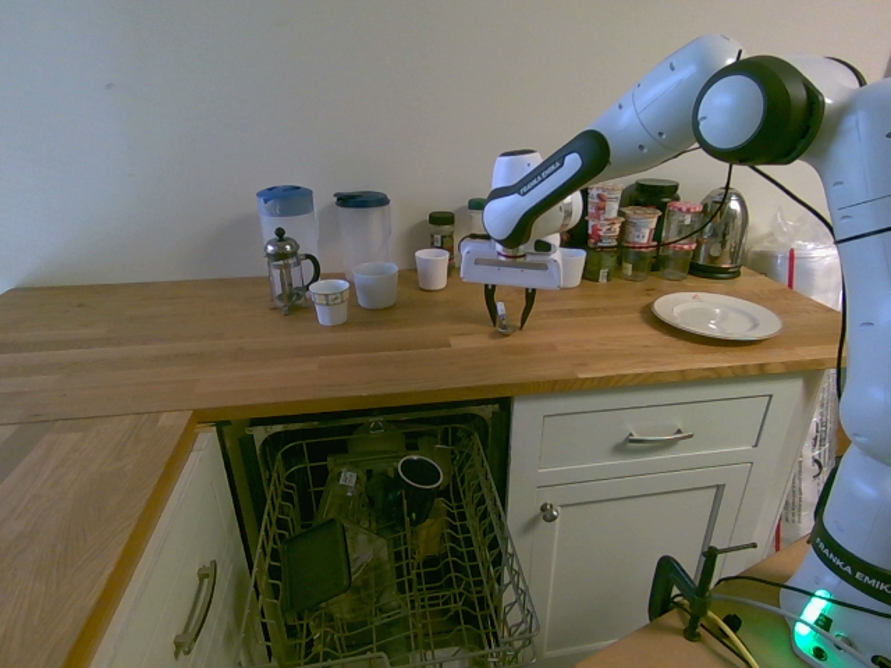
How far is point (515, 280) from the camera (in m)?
1.076
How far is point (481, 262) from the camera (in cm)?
108.0
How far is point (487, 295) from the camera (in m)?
1.116
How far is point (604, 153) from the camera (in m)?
0.735
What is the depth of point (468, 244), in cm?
108.0
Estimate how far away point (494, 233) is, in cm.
89.1
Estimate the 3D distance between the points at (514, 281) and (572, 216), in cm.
19.7
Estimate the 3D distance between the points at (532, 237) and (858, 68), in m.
0.442
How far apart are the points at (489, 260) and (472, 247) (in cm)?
4.2
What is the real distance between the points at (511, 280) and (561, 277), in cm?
9.6
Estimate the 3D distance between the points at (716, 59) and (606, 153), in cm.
16.0
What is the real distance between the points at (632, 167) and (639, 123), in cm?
6.1
